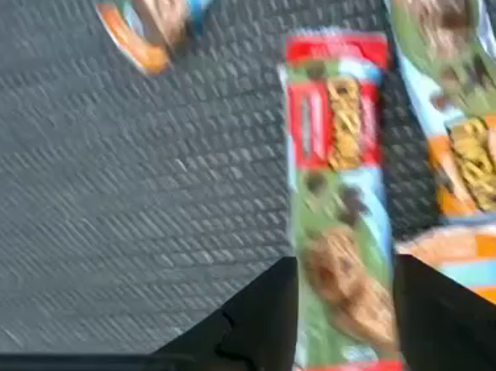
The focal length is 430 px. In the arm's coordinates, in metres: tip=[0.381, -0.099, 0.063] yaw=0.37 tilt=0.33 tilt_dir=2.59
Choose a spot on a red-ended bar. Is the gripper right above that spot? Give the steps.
Red-ended bar: at (341, 199)
Where the gripper would land: (366, 241)
Offset right in the image ~ -0.009 m
Offset up in the image ~ 0.016 m
Image right, in the arm's axes = (cos(yaw), sin(yaw)) = (cos(0.37), sin(0.37)) = (0.932, 0.362)
Image up, in the arm's axes = (-sin(yaw), cos(yaw)) = (-0.362, 0.932)
Move = offset right * image right + offset up * image up = -0.009 * (0.932, 0.362) + 0.016 * (-0.362, 0.932) = (-0.014, 0.012) m
Goal = tip + move = (0.381, -0.099) + (-0.014, 0.012) = (0.367, -0.087) m
Distance to move = sqrt((-0.014)**2 + 0.012**2) = 0.018 m
Lined up (within 0.02 m)? 0.018 < 0.02, so yes
